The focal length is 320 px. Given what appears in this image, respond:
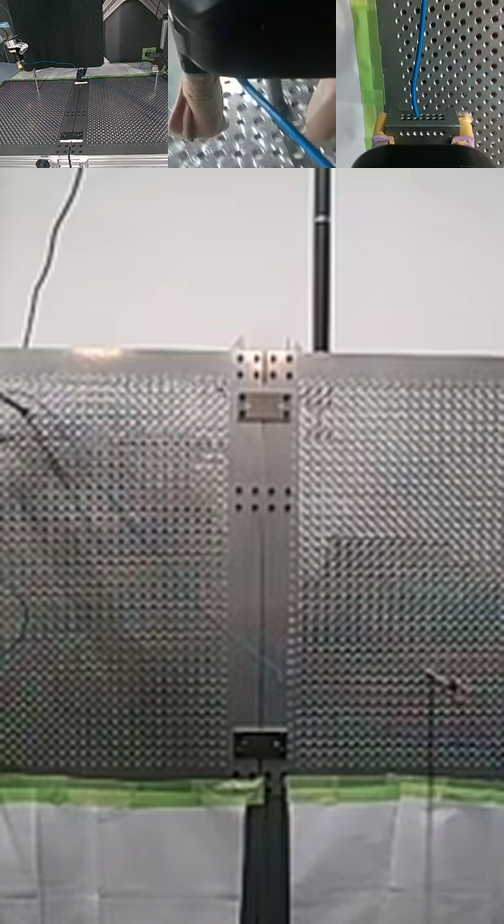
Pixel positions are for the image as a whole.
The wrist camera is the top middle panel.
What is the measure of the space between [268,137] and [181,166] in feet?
0.221

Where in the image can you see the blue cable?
(306, 147)

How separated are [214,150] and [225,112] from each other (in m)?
0.035

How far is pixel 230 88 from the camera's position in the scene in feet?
0.900

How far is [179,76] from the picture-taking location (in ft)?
0.965

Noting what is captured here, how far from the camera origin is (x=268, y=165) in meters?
0.222

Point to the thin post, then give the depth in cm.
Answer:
(274, 90), 23.5 cm

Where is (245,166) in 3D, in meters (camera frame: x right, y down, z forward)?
(-0.005, 0.058, 0.224)

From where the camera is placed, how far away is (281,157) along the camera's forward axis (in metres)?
0.224

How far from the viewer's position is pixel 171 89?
0.284 meters

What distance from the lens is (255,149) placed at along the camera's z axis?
23.2 centimetres

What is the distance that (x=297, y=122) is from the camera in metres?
0.241

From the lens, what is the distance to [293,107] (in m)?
0.253

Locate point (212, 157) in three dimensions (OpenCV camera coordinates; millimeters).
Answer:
(-29, 54, 232)
